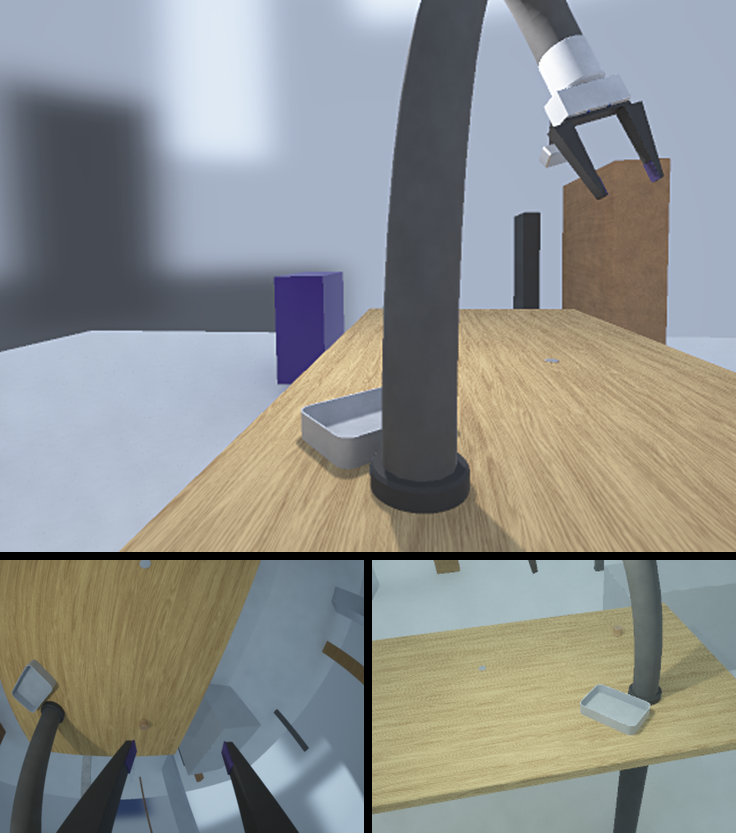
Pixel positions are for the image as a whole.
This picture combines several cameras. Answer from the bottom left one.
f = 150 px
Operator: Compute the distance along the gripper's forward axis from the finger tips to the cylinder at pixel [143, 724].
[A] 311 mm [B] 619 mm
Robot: A
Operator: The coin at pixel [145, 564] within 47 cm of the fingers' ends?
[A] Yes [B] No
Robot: A
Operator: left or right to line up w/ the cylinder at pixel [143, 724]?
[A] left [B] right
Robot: A
